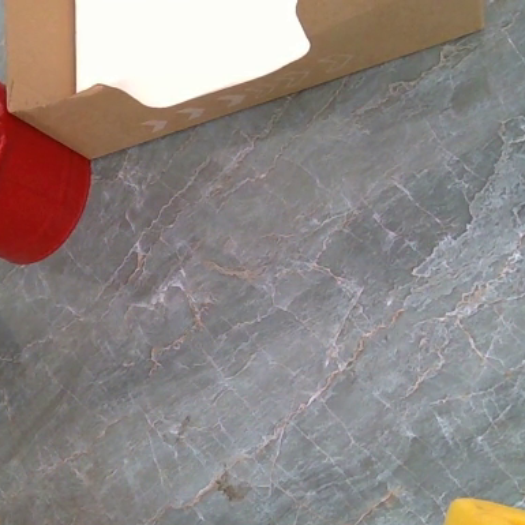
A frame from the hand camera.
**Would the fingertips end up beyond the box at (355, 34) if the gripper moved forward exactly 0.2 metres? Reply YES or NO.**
YES

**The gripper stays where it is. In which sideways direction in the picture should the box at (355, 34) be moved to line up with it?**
left

